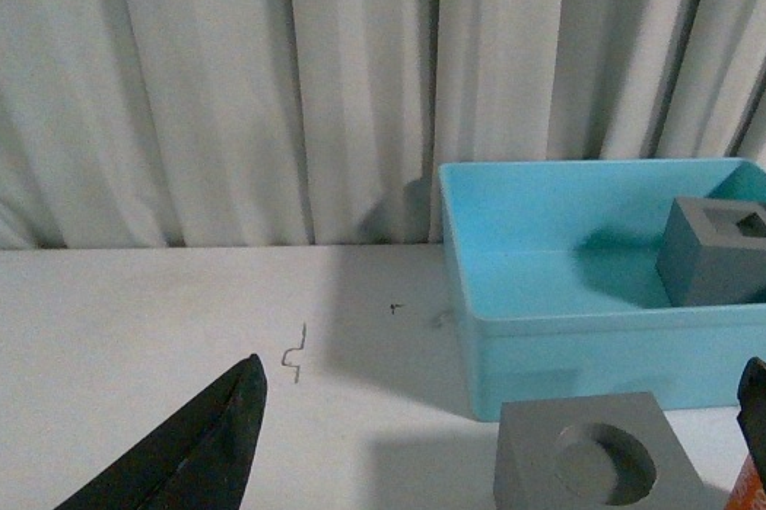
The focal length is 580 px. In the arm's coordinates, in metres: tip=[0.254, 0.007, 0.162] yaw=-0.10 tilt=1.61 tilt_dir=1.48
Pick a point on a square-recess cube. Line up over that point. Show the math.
Square-recess cube: pixel (727, 248)
Going straight down, the gripper lands: below the picture
Gap right in the picture ≈ 0.230 m
Gap up in the picture ≈ 0.333 m
Picture right, in the arm's axes = (cos(yaw), sin(yaw)) = (cos(-0.10), sin(-0.10)) = (0.995, -0.100)
Picture up, in the arm's axes = (-sin(yaw), cos(yaw)) = (0.100, 0.995)
Move = gap right × picture right + gap up × picture up = 0.230 × (0.995, -0.100) + 0.333 × (0.100, 0.995) = (0.262, 0.308) m
Target = tip + move = (0.254, 0.007) + (0.262, 0.308) = (0.516, 0.315) m
Length of the move = √(0.262² + 0.308²) = 0.404 m
Lined up before moving (within 0.02 m)? 0.404 ≥ 0.02, so no
